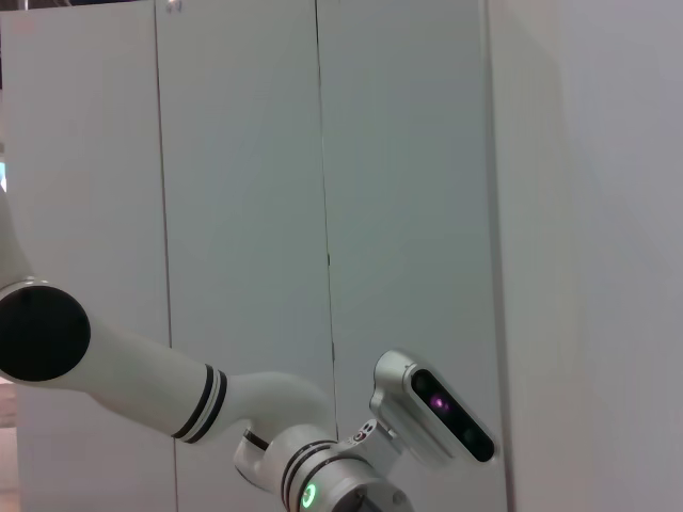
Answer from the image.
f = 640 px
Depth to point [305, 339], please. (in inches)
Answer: about 57.5 inches
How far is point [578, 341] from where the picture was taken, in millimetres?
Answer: about 953 millimetres
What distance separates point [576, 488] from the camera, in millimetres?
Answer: about 1028 millimetres
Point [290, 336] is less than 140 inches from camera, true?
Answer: yes
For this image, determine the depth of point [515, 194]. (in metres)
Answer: about 1.211 metres
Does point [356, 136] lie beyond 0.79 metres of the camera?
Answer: yes
